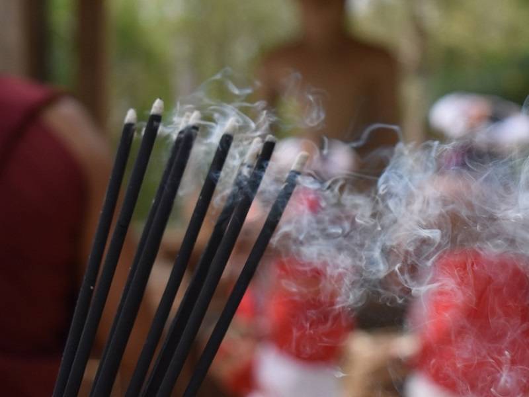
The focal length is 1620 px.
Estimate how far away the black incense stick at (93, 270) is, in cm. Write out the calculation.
Edge pixels: (131, 108), (61, 396)
Physical size ≈ 8.1 cm
Size in pixels = √((131 − 61)² + (396 − 108)²) = 296 px
Depth = focal length × physical size / size in pixels = 1620 × 8.1 / 296 = 44.3 cm
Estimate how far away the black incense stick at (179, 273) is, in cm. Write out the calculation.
Edge pixels: (233, 122), (132, 396)
Physical size ≈ 7.9 cm
Size in pixels = √((233 − 132)² + (396 − 122)²) = 292 px
Depth = focal length × physical size / size in pixels = 1620 × 7.9 / 292 = 43.8 cm
